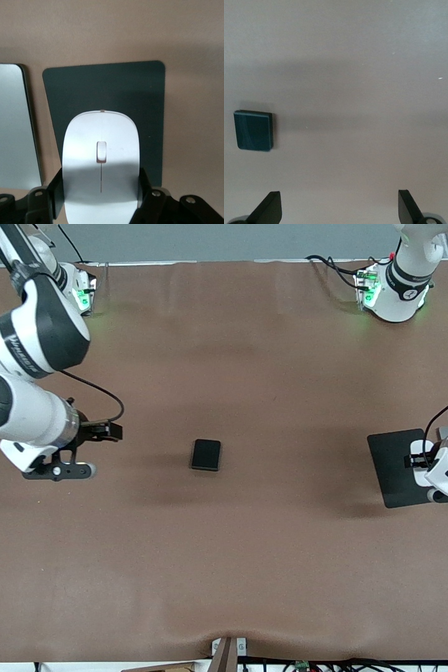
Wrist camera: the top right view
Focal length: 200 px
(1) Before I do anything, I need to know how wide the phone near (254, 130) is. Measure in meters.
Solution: 0.074 meters.
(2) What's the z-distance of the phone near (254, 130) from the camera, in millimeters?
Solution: 401 millimeters.
